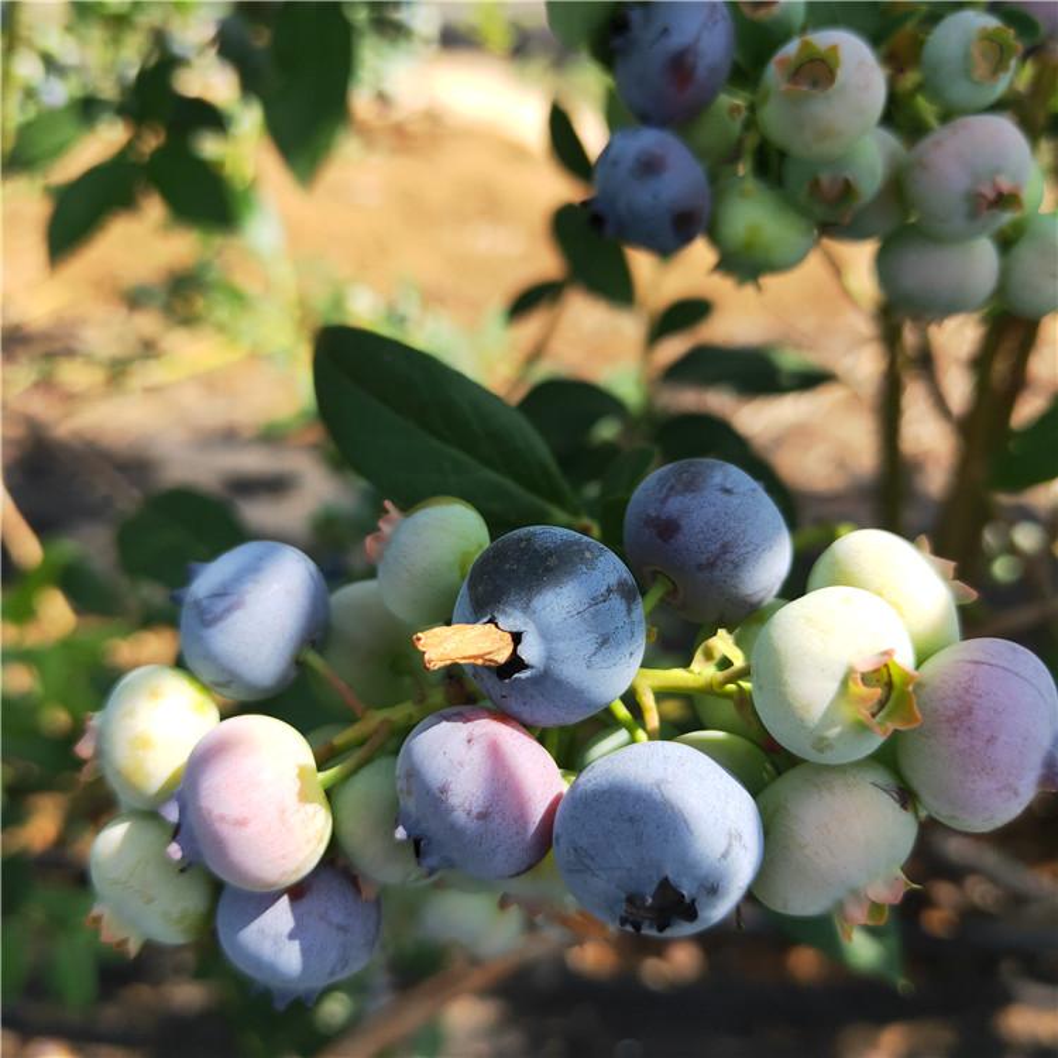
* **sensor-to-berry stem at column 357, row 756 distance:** 0.151 metres.
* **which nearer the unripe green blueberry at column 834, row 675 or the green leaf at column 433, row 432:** The unripe green blueberry.
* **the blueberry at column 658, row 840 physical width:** 0.015 metres.
